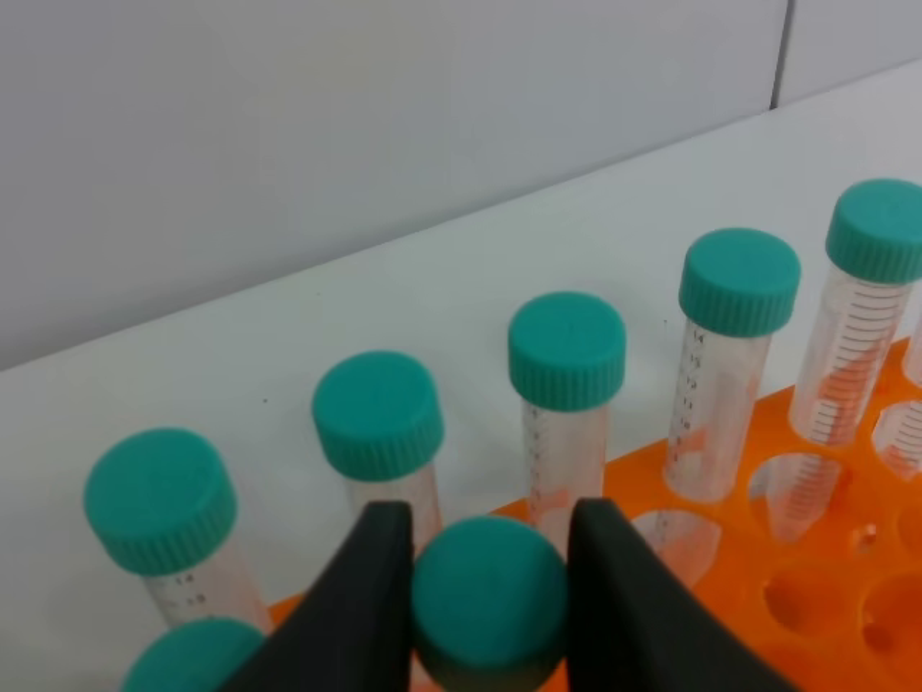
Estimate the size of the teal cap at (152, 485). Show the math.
Real span ~ 2.2 cm
Edges: (128, 437), (192, 565)
Span in pixels = sqrt((192 - 128)**2 + (565 - 437)**2) = 143 px
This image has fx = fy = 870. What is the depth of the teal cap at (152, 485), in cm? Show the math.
Depth = focal length * real span / span in pixels = 870 * 2.2 / 143 = 13.4 cm
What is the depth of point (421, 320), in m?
0.348
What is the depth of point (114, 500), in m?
0.132
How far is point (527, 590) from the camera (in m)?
0.108
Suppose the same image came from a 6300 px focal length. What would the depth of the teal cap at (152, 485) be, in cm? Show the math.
Depth = focal length * real span / span in pixels = 6300 * 2.2 / 143 = 96.9 cm
